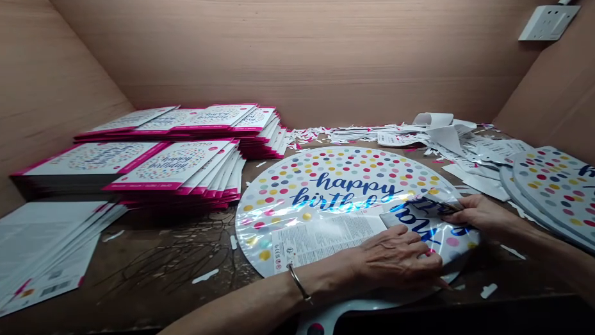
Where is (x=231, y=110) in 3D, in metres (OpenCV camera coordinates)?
(-0.169, -0.203, 0.559)

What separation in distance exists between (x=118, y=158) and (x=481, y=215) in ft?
2.126

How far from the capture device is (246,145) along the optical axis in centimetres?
52.0

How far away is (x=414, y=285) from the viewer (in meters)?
0.246

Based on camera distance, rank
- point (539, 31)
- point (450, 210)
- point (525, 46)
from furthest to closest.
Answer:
point (525, 46)
point (539, 31)
point (450, 210)

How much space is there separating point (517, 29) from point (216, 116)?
0.818m

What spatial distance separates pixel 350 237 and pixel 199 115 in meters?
0.519

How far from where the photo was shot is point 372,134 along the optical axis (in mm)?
598

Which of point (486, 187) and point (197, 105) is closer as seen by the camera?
point (486, 187)

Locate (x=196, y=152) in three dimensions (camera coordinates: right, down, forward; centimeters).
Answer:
(-20.0, -4.6, 45.8)

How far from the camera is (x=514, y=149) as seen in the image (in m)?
0.471

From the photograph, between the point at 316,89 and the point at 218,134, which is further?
the point at 316,89

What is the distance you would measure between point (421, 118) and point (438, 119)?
0.259ft

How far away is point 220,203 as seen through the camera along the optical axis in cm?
42.2

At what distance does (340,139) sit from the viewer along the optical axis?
0.612m

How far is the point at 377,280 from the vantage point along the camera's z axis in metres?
0.250

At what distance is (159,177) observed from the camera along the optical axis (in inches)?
15.82

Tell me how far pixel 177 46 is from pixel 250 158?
42.3cm

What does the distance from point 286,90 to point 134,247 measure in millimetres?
558

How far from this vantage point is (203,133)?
495mm

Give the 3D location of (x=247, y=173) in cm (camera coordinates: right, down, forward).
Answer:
(-11.4, 1.6, 51.7)

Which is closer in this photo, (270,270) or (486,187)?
(270,270)

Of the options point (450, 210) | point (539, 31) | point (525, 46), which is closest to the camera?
point (450, 210)
